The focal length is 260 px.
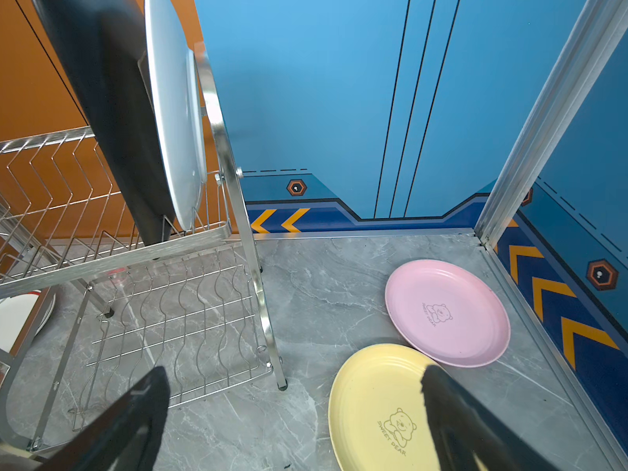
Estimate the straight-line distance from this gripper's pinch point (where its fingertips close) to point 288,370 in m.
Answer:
0.384

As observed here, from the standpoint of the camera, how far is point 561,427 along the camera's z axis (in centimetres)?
39.5

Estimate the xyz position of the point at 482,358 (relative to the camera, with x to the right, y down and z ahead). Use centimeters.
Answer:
(26.2, 17.9, 44.2)

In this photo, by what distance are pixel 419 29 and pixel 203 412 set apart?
0.646 m

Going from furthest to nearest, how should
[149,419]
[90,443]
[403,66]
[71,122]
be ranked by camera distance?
1. [71,122]
2. [403,66]
3. [149,419]
4. [90,443]

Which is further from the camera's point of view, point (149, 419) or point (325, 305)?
point (325, 305)

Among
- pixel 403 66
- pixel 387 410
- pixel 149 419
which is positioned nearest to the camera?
pixel 149 419

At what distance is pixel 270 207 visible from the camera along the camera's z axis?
64.1 centimetres

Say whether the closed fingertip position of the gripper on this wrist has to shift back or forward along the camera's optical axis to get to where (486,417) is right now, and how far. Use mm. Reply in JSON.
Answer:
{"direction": "back", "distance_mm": 23}

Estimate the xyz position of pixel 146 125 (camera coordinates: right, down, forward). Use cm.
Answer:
(-12.3, -7.6, 18.3)

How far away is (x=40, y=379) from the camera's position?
42.9 cm

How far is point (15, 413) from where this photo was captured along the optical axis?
396 millimetres

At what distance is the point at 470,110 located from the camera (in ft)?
1.656

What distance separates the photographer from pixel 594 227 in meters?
0.447

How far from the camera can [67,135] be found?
31.9 centimetres

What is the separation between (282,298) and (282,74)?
0.389 metres

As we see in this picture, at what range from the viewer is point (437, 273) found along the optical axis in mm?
552

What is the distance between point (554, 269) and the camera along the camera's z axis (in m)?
0.518

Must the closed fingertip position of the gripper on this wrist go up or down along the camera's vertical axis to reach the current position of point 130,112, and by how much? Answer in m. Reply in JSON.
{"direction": "up", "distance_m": 0.126}

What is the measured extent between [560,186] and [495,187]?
12.0cm

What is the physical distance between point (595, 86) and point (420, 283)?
39.1 cm

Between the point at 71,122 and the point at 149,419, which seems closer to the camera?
the point at 149,419

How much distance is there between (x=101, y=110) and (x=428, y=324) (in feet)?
1.720

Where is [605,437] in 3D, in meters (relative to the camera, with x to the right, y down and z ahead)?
(0.390, 0.253, 0.395)

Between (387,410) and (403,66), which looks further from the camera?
(403,66)

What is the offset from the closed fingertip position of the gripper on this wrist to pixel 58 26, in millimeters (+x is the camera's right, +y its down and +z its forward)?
(-119, -145, 25)

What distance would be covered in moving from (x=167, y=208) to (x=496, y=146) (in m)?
0.612
